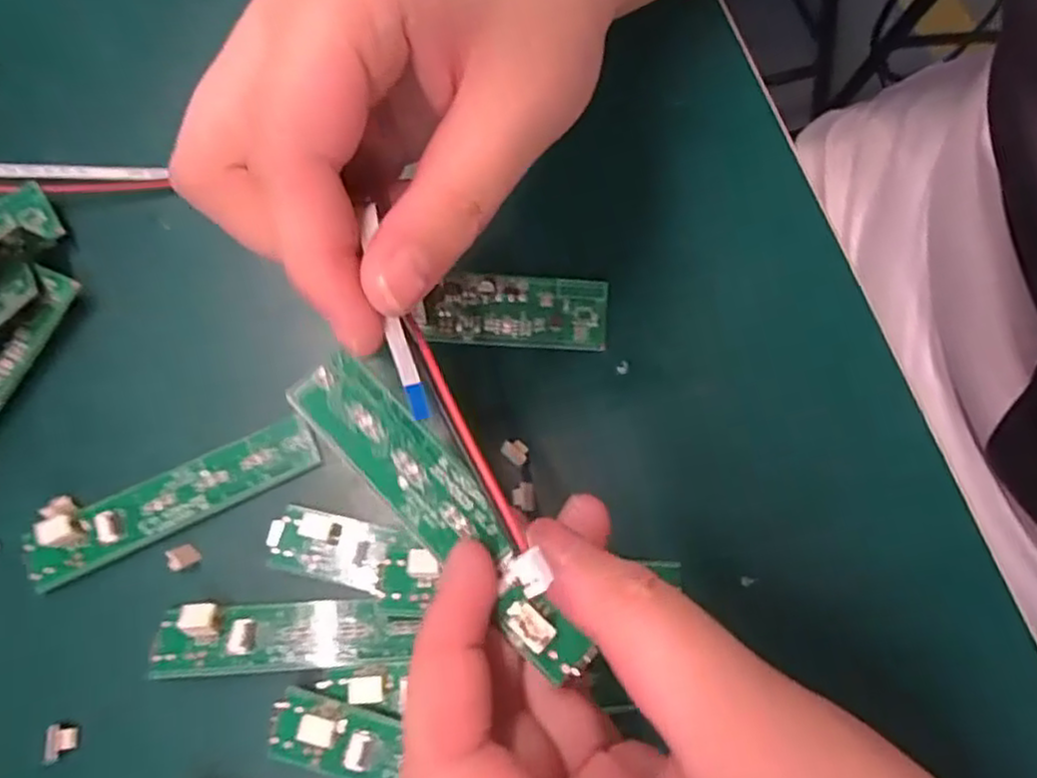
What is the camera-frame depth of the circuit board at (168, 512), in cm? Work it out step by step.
Edge pixels: (23, 561), (312, 432)
Physical span parallel to the image plane ~ 9.3 cm
Span in pixels = sqrt((312 - 23)**2 + (561 - 432)**2) = 316 px
Focal length ~ 710 px
Depth = focal length * physical span / span in pixels = 710 * 9.3 / 316 = 20.9 cm
